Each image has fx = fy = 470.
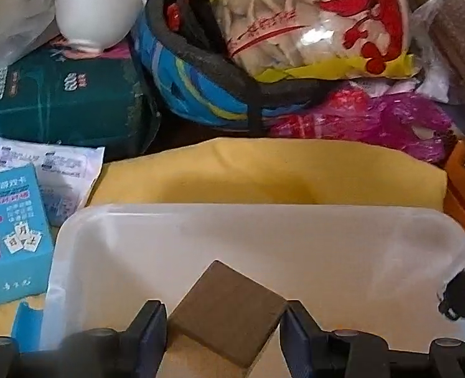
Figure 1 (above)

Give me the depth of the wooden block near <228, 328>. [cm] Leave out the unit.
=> 13.8
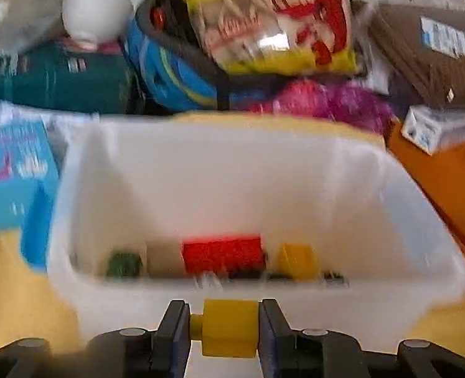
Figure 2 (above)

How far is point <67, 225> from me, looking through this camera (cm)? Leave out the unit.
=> 25.1
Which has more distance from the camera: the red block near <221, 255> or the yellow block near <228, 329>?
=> red block
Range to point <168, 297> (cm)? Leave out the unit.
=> 22.6
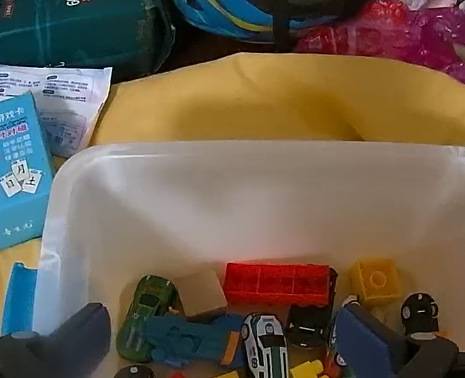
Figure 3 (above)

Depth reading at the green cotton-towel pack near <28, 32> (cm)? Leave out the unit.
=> 35.4
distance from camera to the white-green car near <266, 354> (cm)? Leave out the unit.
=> 29.0
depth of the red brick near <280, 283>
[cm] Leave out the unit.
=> 31.4
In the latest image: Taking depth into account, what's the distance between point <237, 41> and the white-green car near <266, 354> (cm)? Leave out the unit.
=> 31.0
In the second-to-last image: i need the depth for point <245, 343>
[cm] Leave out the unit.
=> 13.9
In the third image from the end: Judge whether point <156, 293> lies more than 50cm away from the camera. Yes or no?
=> no
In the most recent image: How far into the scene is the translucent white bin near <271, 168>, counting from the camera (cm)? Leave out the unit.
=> 24.8
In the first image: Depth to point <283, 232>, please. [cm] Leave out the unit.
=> 29.8
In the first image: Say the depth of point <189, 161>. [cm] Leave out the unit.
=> 44.6
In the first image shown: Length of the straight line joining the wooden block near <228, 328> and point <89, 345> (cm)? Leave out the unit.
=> 5.5
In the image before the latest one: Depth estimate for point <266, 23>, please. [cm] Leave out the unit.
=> 58.0
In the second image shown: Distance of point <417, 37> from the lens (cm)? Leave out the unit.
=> 56.4
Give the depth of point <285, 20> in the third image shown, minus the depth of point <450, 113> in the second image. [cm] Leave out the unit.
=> -12.0
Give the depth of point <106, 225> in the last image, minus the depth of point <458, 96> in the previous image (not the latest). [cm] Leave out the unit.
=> -27.0
